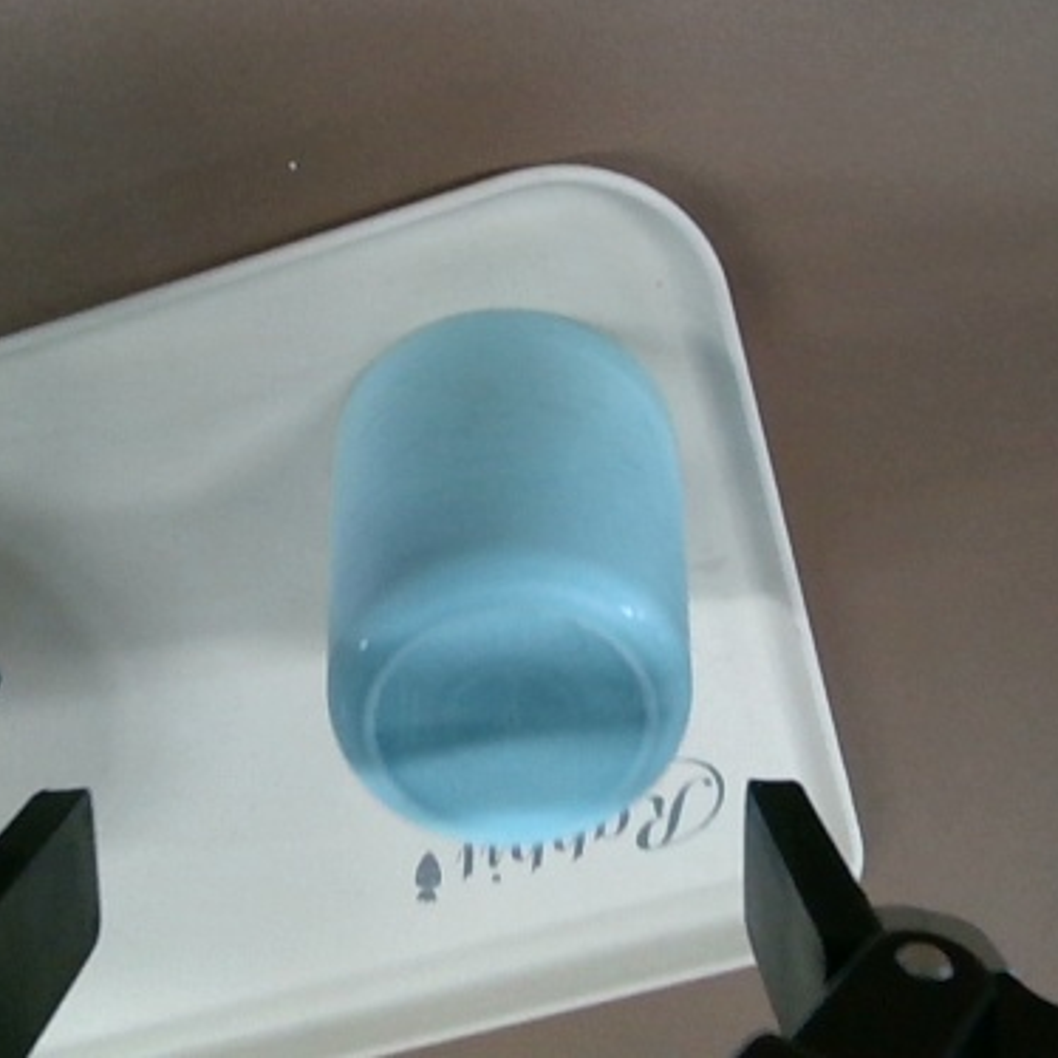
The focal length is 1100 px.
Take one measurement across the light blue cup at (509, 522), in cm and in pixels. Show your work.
True size ≈ 10.2 cm
Edge pixels: (509, 312), (509, 844)
Apparent size = 844 − 312 = 532 px
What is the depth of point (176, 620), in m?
0.257
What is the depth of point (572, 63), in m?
0.212
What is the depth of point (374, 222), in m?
0.220
